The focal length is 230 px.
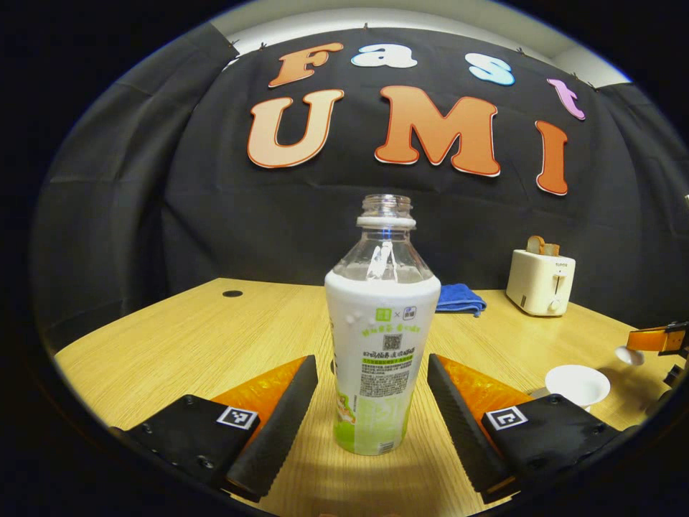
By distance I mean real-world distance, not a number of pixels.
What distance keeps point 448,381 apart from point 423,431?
0.098 m

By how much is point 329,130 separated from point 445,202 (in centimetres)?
38.4

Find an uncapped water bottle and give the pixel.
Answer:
[376,345]

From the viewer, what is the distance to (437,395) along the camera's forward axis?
0.103 m

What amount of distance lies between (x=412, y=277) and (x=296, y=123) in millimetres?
670

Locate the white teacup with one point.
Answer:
[576,385]

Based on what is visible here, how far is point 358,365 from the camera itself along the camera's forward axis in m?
0.093

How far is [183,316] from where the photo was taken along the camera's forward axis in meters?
0.344

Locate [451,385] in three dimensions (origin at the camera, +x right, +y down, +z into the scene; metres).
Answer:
(0.053, 0.075, 0.091)

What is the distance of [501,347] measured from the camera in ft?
0.862

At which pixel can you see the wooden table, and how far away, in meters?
(199,337), 0.281 meters

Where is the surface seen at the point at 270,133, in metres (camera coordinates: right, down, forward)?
(-0.227, -0.411, 0.559)

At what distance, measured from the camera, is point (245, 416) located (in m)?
0.064

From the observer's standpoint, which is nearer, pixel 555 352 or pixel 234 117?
pixel 555 352

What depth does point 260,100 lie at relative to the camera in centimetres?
55.3

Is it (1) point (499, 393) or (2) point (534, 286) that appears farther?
(2) point (534, 286)

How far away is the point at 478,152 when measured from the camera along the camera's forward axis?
1.627 feet

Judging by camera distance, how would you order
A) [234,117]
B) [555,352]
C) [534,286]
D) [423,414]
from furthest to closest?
[234,117] > [534,286] > [555,352] > [423,414]

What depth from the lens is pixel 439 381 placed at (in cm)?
10.5

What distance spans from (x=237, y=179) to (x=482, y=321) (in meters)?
0.723
